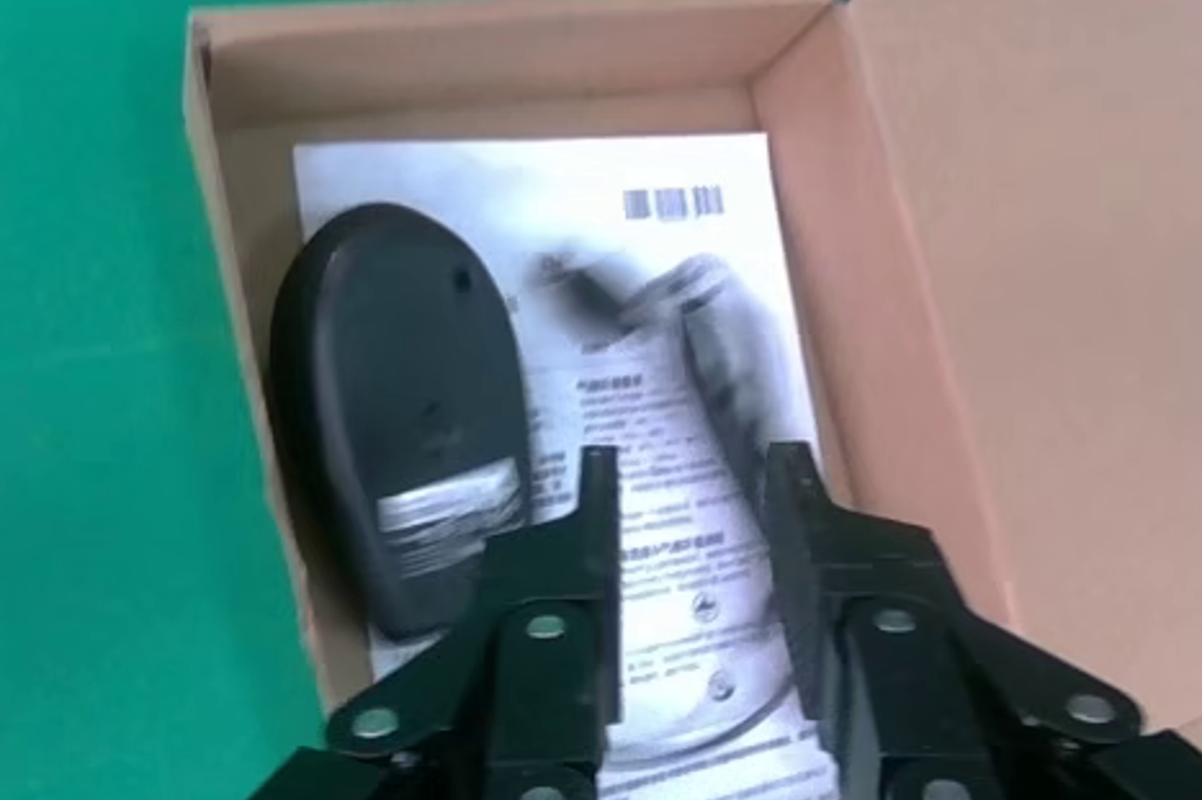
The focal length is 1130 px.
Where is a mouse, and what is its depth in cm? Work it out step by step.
Location: (402, 402)
Edge pixels: (281, 454), (527, 400)
Size in pixels = √((527 − 281)² + (454 − 400)²) = 252 px
Physical size ≈ 6.0 cm
Depth = focal length × physical size / size in pixels = 1130 × 6.0 / 252 = 26.9 cm
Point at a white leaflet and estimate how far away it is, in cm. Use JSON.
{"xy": [657, 523], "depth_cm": 32.0}
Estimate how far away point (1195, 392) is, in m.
0.332
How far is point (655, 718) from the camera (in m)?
0.313
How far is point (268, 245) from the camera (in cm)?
28.3
